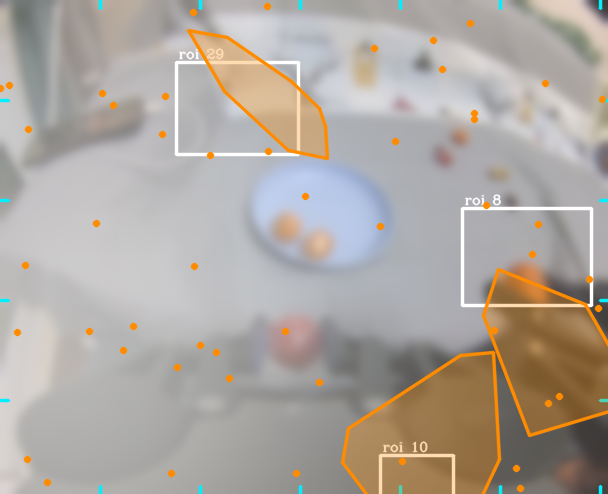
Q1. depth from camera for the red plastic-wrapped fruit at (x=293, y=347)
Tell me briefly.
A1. Looks like 127 millimeters.

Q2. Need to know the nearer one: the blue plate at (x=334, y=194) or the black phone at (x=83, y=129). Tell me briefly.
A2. Closer: the black phone

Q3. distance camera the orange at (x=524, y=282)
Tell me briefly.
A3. Estimated at 131 millimeters.

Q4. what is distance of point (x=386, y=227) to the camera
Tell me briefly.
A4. 384 millimeters from the camera.

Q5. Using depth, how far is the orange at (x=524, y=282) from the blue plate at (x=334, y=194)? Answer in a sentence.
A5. That's roughly 327 millimeters.

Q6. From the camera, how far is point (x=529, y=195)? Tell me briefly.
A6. Close to 495 millimeters.

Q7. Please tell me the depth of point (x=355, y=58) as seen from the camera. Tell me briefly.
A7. Depth: 592 millimeters.

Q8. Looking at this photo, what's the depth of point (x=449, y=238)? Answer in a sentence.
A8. Point (x=449, y=238) sits about 406 millimeters away.

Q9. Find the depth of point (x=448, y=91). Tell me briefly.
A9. Close to 644 millimeters.

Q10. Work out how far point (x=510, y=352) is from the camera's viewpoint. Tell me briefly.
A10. Maybe 289 millimeters.

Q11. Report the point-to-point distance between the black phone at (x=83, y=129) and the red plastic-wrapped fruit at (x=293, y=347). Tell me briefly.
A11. About 324 millimeters, straight-line.

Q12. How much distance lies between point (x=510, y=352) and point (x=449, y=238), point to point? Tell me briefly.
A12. ~205 millimeters

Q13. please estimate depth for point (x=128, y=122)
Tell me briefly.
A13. Maybe 245 millimeters.

